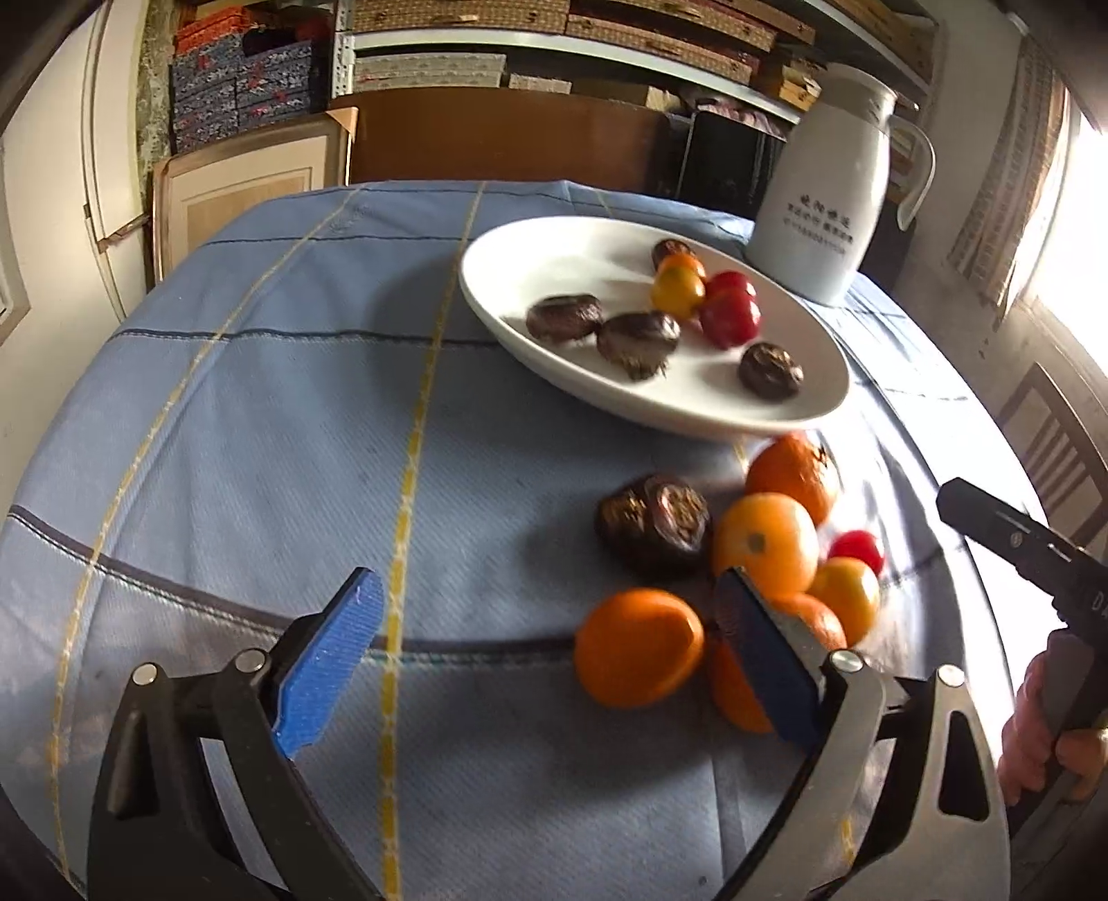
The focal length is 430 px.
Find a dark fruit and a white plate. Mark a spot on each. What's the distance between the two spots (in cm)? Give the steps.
Dark fruit: pixel (656, 524), depth: about 14.2 cm
White plate: pixel (517, 264), depth: about 27.1 cm
Offset across the image: about 16.5 cm
Depth offset = 27.1 - 14.2 = 12.9 cm
Distance = sqrt(offset across the image^2 + depth offset^2) = sqrt(16.5^2 + 12.9^2) = 20.9 cm
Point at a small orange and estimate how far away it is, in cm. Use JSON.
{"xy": [794, 467], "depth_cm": 15.3}
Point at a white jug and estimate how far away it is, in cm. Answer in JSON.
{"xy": [825, 195], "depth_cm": 31.4}
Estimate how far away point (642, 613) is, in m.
0.11
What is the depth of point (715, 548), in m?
0.15
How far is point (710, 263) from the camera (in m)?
0.32
